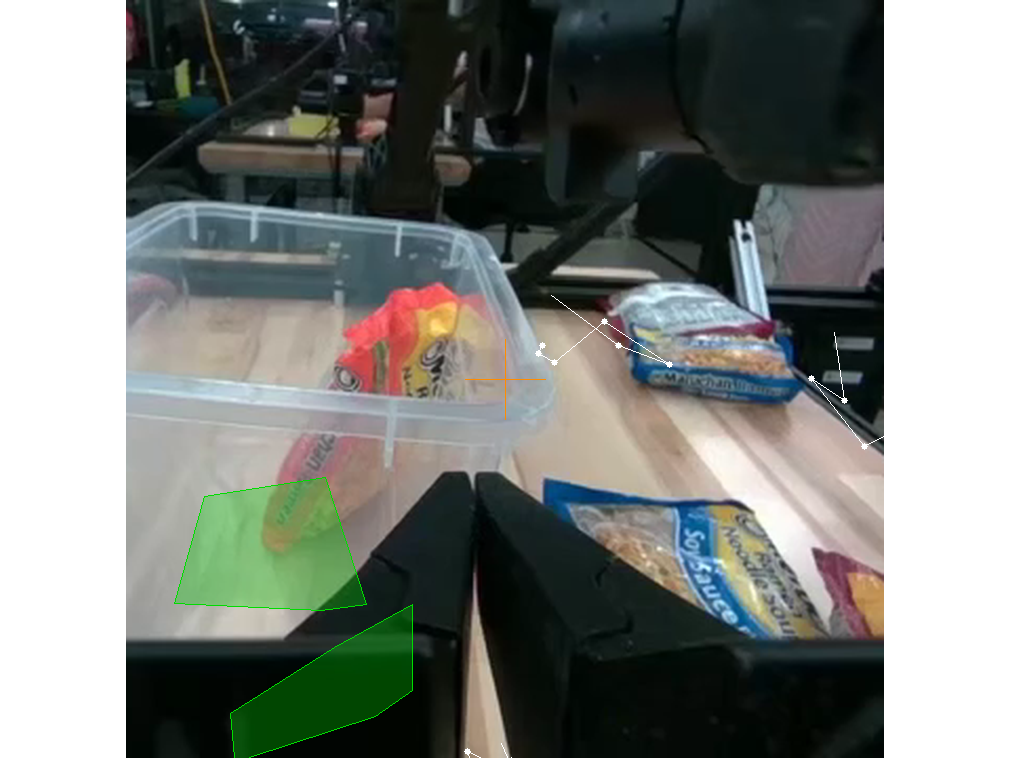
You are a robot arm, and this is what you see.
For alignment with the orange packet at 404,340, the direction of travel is left.
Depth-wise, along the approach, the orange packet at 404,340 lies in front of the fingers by 25 cm.
